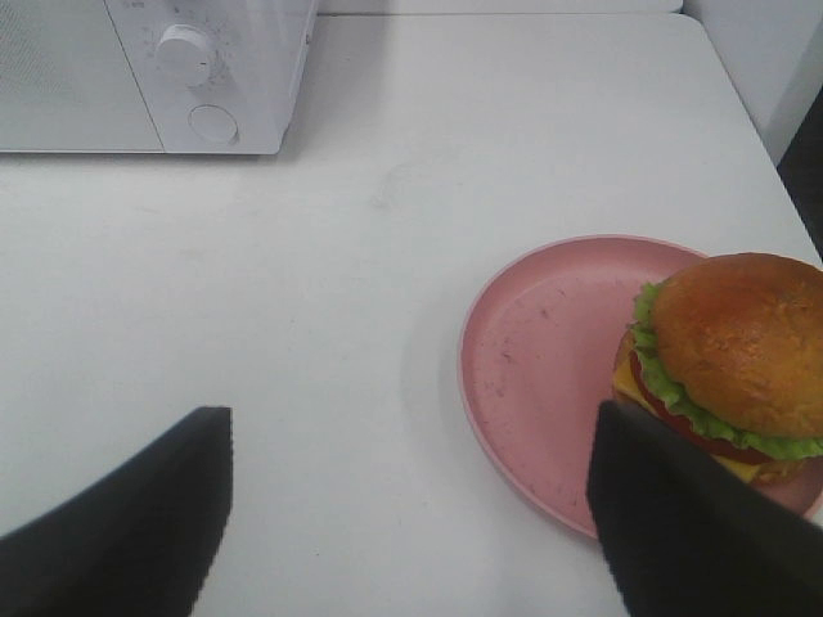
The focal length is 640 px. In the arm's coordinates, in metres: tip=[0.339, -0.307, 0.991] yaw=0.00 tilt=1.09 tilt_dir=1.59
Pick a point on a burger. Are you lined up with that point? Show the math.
Burger: pixel (728, 365)
Where the gripper would land, going straight down: below the image
Error right in the image: about 0.129 m
Error up in the image: about 0.092 m
Image right, in the arm's axes = (cos(yaw), sin(yaw)) = (cos(0.00), sin(0.00)) = (1.000, 0.000)
Image up, in the arm's axes = (-sin(yaw), cos(yaw)) = (0.000, 1.000)
Move = error right * image right + error up * image up = 0.129 * (1.000, 0.000) + 0.092 * (0.000, 1.000) = (0.129, 0.092) m
Goal = tip + move = (0.339, -0.307) + (0.129, 0.092) = (0.468, -0.215) m
Length of the move = sqrt(0.129^2 + 0.092^2) = 0.158 m
Lined up (within 0.02 m)? 0.158 >= 0.02, so no
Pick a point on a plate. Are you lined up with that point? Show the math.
Plate: pixel (540, 360)
Where the gripper would land, going straight down: below the image
Error right in the image: about 0.079 m
Error up in the image: about 0.169 m
Image right, in the arm's axes = (cos(yaw), sin(yaw)) = (cos(0.00), sin(0.00)) = (1.000, 0.000)
Image up, in the arm's axes = (-sin(yaw), cos(yaw)) = (0.000, 1.000)
Move = error right * image right + error up * image up = 0.079 * (1.000, 0.000) + 0.169 * (0.000, 1.000) = (0.079, 0.169) m
Goal = tip + move = (0.339, -0.307) + (0.079, 0.169) = (0.418, -0.138) m
Length of the move = sqrt(0.079^2 + 0.169^2) = 0.187 m
Lined up (within 0.02 m)? 0.187 >= 0.02, so no
